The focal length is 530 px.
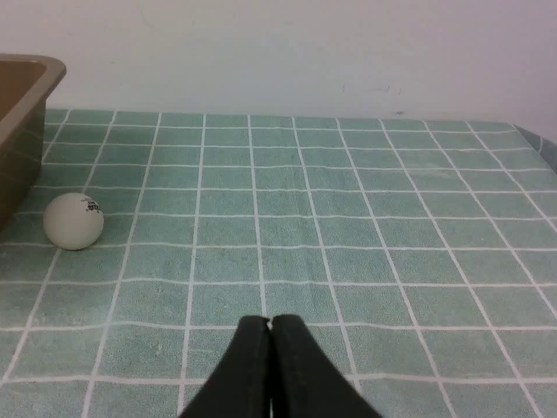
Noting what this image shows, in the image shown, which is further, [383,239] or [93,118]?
[93,118]

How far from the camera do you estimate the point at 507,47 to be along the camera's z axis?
22.09 inches

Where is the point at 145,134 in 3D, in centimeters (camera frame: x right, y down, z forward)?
(-13.5, -7.5, 52.8)

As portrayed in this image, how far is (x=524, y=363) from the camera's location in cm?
31.2

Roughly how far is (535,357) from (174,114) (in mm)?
413

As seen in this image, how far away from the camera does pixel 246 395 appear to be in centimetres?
8.1

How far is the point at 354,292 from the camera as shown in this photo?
0.352 metres

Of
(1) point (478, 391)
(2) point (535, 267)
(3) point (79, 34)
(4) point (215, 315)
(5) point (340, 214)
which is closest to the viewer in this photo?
(1) point (478, 391)

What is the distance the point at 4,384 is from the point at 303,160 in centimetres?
31.3

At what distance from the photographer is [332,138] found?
1.769ft

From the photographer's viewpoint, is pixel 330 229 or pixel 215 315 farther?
pixel 330 229

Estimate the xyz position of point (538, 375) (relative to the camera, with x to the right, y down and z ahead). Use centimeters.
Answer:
(14.7, 9.5, 30.5)

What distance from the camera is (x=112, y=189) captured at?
0.442 meters

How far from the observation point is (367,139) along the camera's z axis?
0.542 meters

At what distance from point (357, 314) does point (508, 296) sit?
105 mm

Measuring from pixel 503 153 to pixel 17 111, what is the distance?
0.434m

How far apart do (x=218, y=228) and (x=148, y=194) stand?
0.077 m

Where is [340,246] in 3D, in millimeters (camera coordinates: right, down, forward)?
(46, 28, 393)

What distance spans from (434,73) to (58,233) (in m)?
0.416

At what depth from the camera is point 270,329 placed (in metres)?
0.106

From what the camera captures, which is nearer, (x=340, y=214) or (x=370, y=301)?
(x=370, y=301)

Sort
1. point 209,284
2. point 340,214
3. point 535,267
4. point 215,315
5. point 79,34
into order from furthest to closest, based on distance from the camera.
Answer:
point 79,34
point 340,214
point 535,267
point 209,284
point 215,315

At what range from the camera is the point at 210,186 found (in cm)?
45.4
